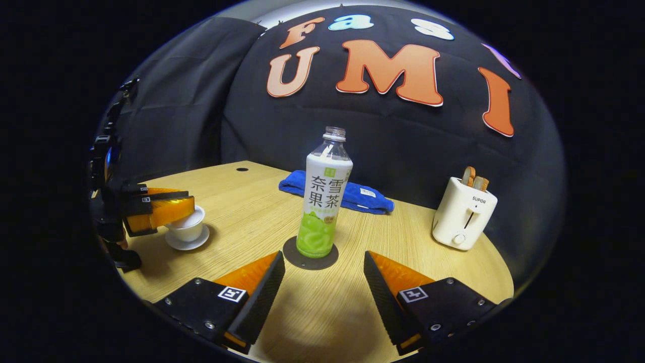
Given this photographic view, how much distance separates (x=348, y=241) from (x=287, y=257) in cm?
13.0

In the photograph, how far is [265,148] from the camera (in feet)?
2.353

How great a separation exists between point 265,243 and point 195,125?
3.009ft

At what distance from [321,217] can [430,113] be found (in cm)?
45.0

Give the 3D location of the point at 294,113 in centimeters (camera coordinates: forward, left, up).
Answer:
(57.9, 12.0, 32.7)

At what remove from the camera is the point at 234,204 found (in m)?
0.364

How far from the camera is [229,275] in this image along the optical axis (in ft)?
0.284

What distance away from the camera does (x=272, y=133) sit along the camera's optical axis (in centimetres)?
66.7

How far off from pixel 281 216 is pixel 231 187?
0.779ft

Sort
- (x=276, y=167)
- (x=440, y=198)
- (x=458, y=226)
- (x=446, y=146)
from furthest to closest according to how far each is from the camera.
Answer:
(x=276, y=167), (x=440, y=198), (x=446, y=146), (x=458, y=226)

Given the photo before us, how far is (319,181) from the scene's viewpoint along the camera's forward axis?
0.616ft

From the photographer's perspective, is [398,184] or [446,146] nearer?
[446,146]

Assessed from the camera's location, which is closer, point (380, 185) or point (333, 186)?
point (333, 186)

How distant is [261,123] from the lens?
68.5 centimetres

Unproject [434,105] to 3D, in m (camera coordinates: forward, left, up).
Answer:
(0.330, -0.320, 0.264)

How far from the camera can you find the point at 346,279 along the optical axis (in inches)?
7.97

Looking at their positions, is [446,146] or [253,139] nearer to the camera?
[446,146]

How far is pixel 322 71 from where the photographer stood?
1.537 feet

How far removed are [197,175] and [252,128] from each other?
15.33 inches

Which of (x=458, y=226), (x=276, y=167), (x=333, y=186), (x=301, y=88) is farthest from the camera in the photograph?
(x=276, y=167)

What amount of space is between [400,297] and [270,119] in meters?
0.773

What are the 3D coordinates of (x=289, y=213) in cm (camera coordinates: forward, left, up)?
(37.3, 8.2, -7.4)

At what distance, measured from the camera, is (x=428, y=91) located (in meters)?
0.320
